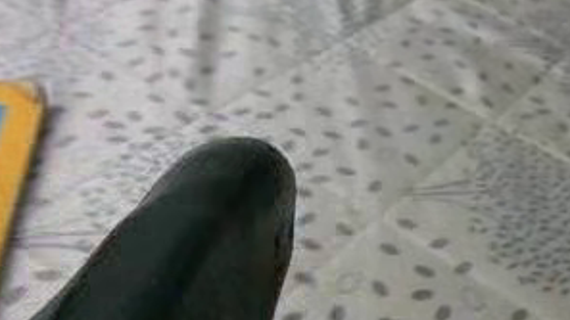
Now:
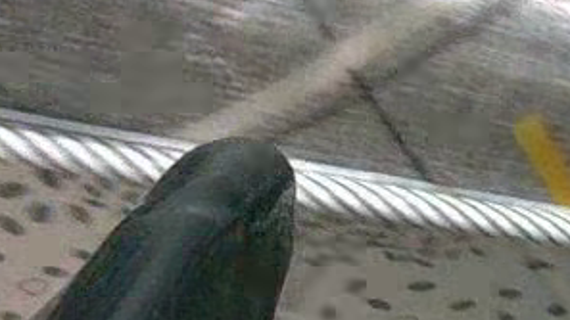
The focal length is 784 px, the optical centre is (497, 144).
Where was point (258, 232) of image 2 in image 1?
on the gripper
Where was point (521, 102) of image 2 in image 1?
out of view
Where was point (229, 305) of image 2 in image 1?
on the gripper
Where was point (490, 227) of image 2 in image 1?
out of view
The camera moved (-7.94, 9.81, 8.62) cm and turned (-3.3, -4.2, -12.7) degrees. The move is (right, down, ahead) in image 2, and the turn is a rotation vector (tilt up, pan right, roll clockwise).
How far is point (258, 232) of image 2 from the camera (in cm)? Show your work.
Same point in image 1: it moves with the camera, so can't triangulate
Depth ≈ 8.5 cm
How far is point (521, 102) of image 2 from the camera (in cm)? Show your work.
Same point in image 1: out of view, so can't triangulate
Depth ≈ 19.7 cm
